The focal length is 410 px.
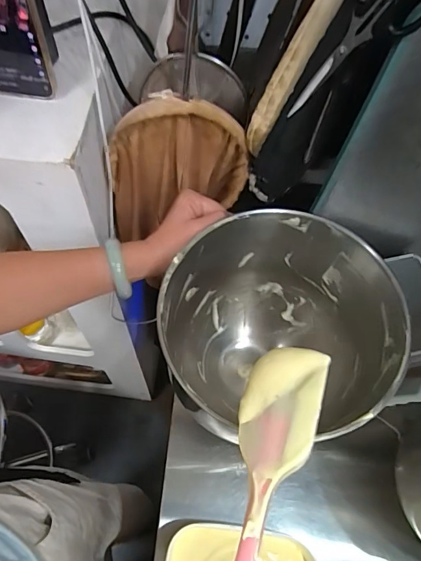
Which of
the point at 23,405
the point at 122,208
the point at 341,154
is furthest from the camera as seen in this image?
the point at 23,405

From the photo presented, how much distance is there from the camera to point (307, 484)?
19.70 inches

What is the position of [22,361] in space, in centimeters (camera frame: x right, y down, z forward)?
(-59.1, 25.8, 121.4)

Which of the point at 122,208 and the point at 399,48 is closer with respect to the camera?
the point at 399,48

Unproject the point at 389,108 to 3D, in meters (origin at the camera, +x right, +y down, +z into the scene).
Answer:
(0.169, -0.158, 0.441)

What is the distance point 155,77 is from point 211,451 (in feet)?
1.566

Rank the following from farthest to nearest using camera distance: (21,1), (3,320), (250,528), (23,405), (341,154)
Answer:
(23,405) → (341,154) → (21,1) → (3,320) → (250,528)

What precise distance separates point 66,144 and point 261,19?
0.296 m

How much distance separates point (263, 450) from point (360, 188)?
380mm

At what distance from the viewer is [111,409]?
1.338 m

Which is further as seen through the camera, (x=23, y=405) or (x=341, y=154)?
(x=23, y=405)

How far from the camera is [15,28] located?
1.450ft

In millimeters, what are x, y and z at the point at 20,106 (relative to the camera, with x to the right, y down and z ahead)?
(-223, -196, 503)

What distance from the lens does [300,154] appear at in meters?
0.498

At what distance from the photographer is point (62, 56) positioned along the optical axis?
1.763 feet

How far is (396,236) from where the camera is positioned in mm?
622

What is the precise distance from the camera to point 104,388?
51.07 inches

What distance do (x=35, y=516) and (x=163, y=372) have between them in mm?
909

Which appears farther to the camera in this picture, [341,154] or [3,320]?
[341,154]

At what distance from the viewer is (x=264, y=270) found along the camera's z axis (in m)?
0.529

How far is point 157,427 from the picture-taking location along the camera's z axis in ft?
4.329

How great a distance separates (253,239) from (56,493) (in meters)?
0.383

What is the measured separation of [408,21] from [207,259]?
0.257 metres
